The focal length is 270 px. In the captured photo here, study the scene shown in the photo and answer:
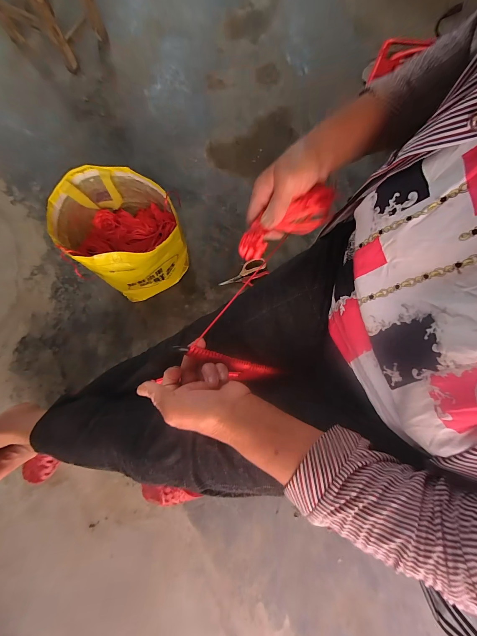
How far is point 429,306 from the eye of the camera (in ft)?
0.80

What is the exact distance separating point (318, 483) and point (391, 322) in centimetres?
17.1

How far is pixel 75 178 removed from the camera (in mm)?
576

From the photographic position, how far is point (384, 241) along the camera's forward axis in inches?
10.38

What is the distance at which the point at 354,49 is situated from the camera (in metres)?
0.95

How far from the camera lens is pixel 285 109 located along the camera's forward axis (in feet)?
2.84

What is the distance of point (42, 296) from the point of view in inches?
30.13

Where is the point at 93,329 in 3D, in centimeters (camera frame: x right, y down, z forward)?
(-41.0, 3.4, 75.6)

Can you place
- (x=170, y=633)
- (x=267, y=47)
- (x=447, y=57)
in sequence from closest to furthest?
(x=447, y=57) → (x=170, y=633) → (x=267, y=47)

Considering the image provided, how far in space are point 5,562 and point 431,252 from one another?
3.451ft

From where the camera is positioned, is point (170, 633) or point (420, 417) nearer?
point (420, 417)

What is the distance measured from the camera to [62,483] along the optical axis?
0.67 meters

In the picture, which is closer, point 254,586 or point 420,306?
point 420,306

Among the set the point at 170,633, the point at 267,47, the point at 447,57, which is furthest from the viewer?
the point at 267,47

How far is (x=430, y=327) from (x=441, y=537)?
0.564ft

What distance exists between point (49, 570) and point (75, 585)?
75mm

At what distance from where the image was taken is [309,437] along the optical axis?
278 mm

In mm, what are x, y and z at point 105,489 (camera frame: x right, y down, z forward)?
(-330, 427, 667)

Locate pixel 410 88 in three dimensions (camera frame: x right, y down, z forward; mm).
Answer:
(193, -258, 302)

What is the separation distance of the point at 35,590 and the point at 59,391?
0.46 m

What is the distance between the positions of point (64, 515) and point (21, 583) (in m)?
0.17

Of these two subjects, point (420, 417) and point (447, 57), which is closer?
point (420, 417)

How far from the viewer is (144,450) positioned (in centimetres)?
35.3
